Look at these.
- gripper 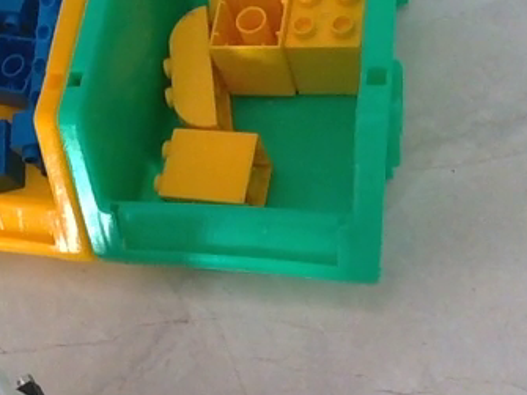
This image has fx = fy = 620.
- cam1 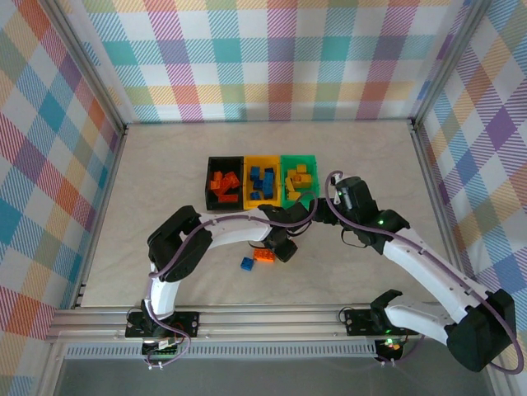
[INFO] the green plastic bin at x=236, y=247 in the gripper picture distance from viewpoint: 9.5 inches
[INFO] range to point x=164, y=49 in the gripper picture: 11.6 inches
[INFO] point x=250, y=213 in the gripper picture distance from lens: 9.2 inches
